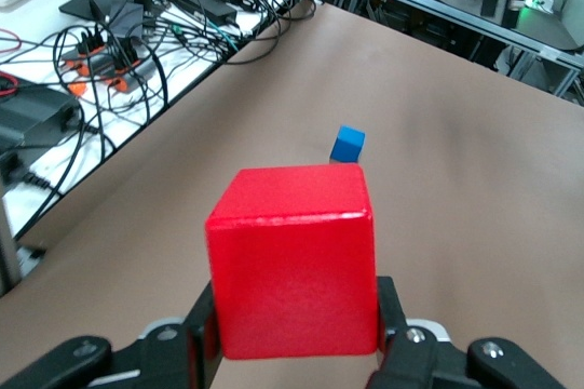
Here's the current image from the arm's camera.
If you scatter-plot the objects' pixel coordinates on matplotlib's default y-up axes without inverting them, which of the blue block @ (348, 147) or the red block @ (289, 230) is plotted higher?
the red block

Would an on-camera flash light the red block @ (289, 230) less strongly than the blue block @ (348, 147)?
no

